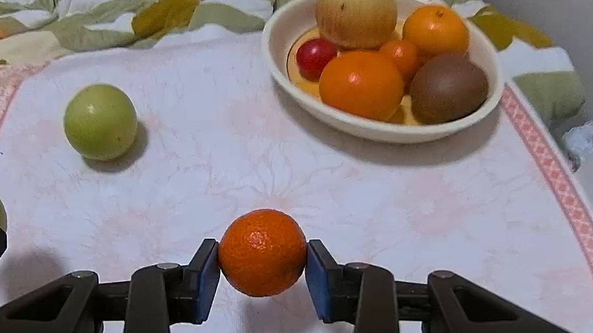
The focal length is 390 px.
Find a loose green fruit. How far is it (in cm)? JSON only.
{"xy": [101, 129], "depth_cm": 24.8}
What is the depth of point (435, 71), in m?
0.26
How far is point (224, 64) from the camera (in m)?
0.34
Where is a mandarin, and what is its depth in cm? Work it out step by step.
Location: (262, 252)
Endpoints: (224, 275), (302, 232)
Size in pixels = √((302 − 224)² + (275 − 232)²) = 89 px
Physical size ≈ 3.1 cm
Depth = focal length × physical size ÷ size in pixels = 390 × 3.1 ÷ 89 = 13.6 cm
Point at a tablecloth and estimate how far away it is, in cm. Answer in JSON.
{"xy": [359, 190], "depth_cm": 24.7}
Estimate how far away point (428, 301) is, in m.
0.09
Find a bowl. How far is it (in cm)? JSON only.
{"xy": [380, 125], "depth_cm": 23.4}
